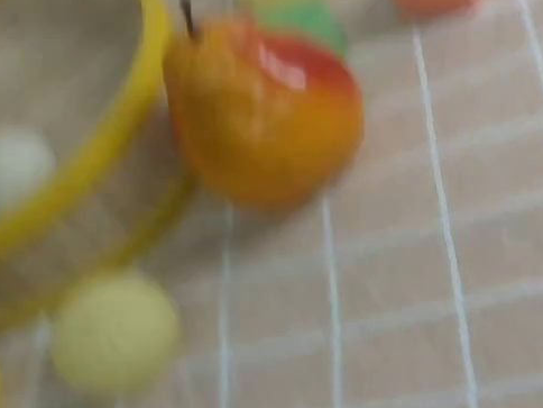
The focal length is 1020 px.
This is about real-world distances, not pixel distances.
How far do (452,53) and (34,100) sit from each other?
0.216 metres

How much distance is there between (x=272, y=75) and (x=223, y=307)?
96 millimetres

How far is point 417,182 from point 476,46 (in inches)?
2.82

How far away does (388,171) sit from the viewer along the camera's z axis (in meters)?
0.425

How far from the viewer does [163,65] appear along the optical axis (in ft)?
1.354

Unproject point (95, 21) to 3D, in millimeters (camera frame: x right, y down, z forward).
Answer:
(-93, -96, 540)

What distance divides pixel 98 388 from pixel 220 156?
0.108 m

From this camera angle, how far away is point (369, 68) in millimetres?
468

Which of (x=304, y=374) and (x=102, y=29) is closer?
(x=304, y=374)

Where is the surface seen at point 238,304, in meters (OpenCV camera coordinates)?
(-0.014, 0.041, 0.415)

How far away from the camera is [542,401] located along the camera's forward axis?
336mm

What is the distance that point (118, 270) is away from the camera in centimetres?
46.1

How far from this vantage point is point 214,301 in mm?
421

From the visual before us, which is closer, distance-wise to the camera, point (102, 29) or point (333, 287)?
point (333, 287)

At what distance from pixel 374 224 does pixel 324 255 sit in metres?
0.023

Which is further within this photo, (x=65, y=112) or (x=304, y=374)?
(x=65, y=112)

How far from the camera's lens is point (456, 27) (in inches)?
18.03

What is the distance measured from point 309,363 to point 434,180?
90mm

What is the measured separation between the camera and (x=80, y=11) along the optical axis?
21.72 inches

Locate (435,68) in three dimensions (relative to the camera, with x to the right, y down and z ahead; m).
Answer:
(0.071, -0.058, 0.448)

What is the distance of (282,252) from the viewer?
42.1 cm
